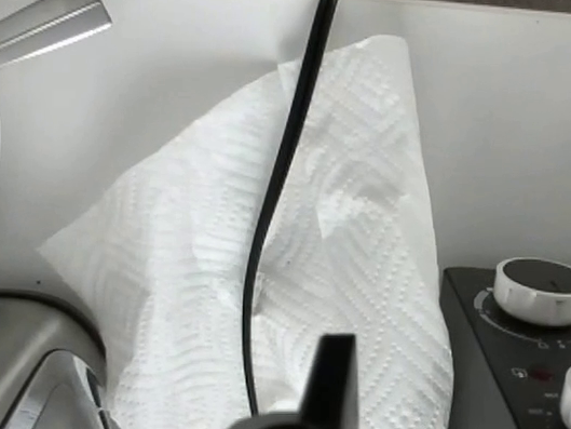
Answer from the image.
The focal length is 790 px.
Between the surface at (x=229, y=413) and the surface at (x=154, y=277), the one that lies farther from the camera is the surface at (x=229, y=413).
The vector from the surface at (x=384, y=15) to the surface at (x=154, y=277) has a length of 15.3 cm.
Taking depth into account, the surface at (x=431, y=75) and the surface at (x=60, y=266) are 18.8 cm apart.
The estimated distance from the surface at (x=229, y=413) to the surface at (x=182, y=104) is 15.1 cm.
